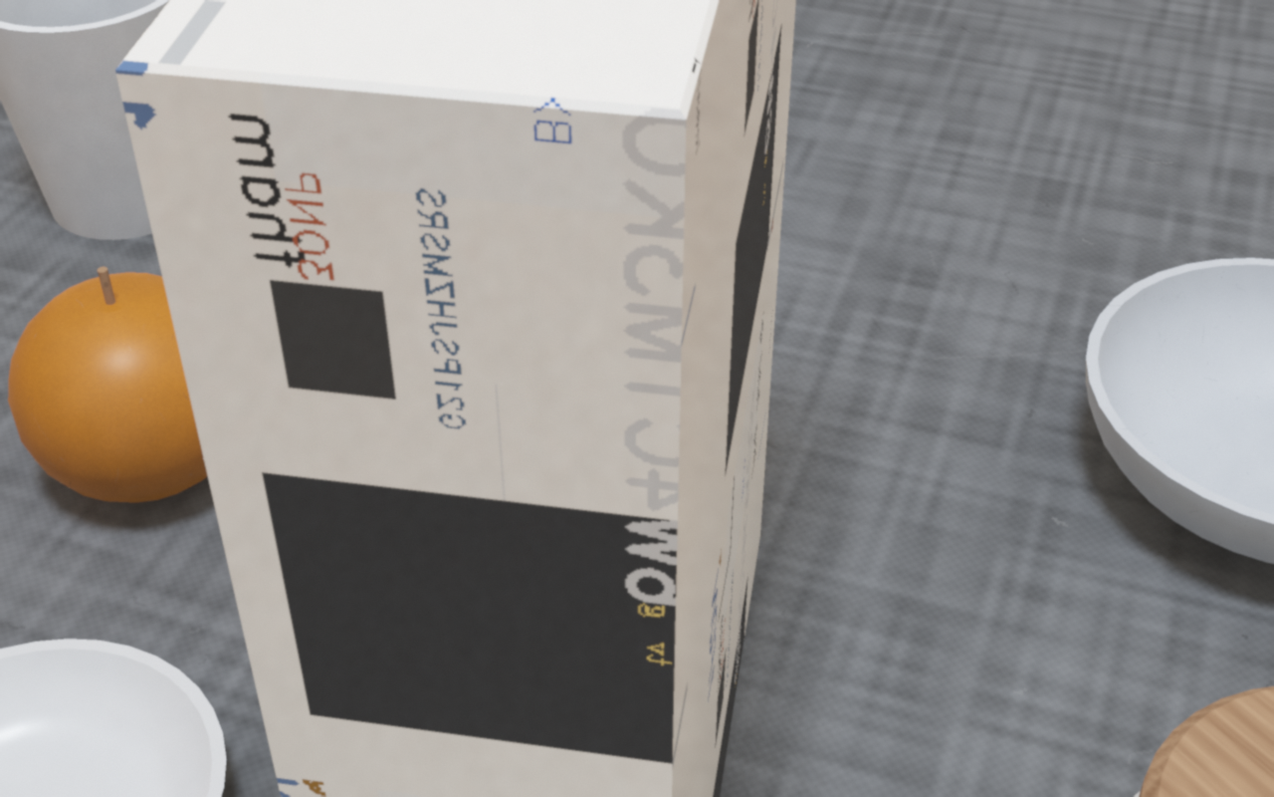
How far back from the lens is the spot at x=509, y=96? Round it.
7 inches

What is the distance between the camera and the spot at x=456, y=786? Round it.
10 inches

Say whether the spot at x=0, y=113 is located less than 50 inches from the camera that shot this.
Yes

